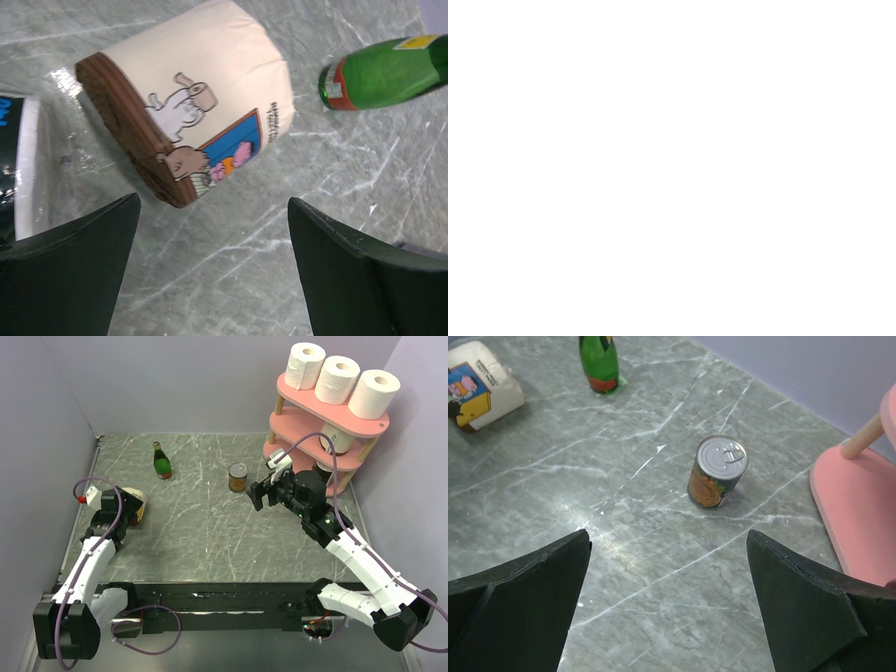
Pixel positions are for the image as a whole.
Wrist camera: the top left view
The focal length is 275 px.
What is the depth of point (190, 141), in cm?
15.3
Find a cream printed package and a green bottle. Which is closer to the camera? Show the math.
Cream printed package: at (189, 105), depth: about 15.1 cm
Green bottle: at (386, 74), depth: about 26.7 cm
Compare the depths: 15.1 < 26.7
Closer: cream printed package
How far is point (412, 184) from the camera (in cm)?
45.8
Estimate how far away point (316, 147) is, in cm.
34.5
